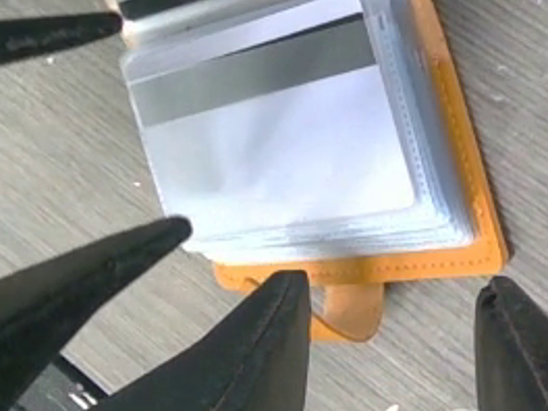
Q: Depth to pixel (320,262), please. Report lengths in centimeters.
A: about 26.1 cm
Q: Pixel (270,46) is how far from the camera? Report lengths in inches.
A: about 8.9 in
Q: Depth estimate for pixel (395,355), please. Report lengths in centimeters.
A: about 27.0 cm
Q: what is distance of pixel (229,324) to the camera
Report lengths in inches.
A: about 4.7 in
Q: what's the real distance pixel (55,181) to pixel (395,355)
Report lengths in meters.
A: about 0.141 m
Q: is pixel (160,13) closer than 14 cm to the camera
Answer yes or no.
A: no
